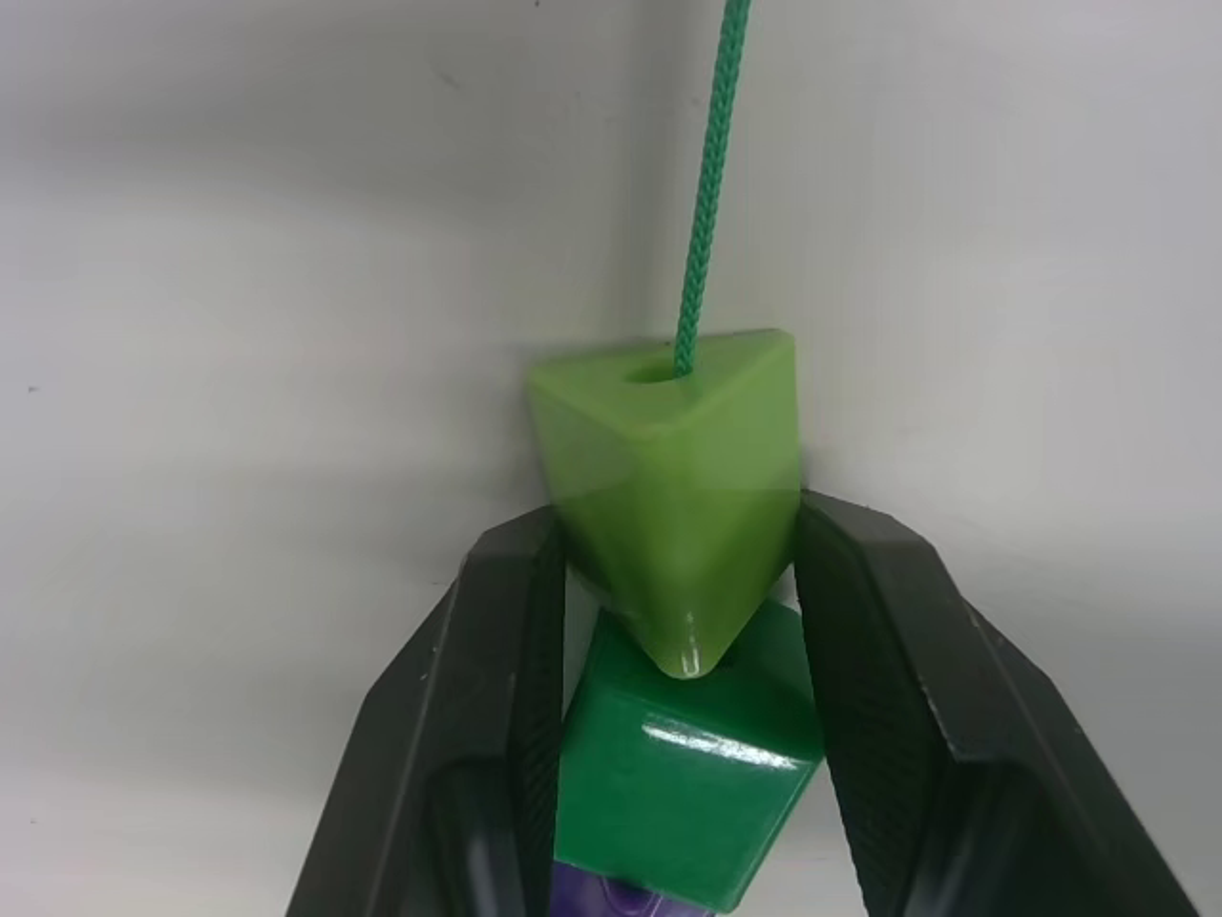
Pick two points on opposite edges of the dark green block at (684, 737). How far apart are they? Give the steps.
Real size: about 2.9 cm
Edges: (573, 701), (811, 779)
Size in the image = sqrt((811 - 573)^2 + (779 - 701)^2) = 250 px
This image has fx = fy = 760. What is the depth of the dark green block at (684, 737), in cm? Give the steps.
Distance = focal length * real size / size in the image = 760 * 2.9 / 250 = 8.8 cm
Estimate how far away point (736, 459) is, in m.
0.080
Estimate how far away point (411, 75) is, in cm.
8.2
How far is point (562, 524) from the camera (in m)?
0.090
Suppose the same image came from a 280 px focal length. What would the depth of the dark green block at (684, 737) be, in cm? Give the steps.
Distance = focal length * real size / size in the image = 280 * 2.9 / 250 = 3.2 cm
